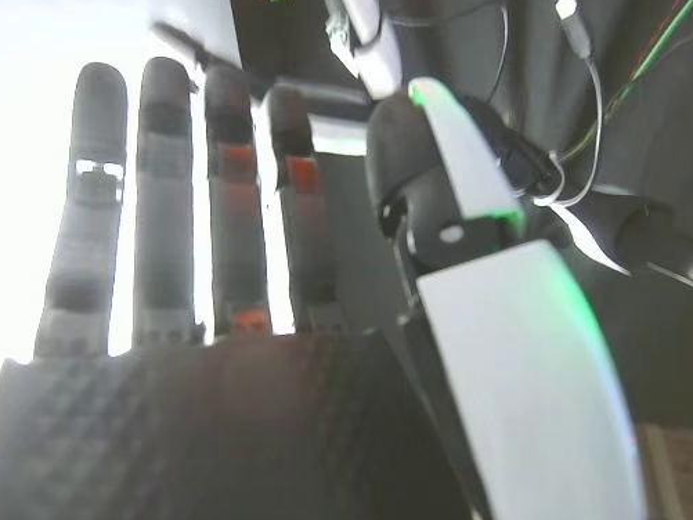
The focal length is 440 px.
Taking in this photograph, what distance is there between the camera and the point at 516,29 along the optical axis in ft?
2.758

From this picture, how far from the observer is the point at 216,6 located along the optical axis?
767 millimetres

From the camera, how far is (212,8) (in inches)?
29.84

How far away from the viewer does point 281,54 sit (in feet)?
2.958
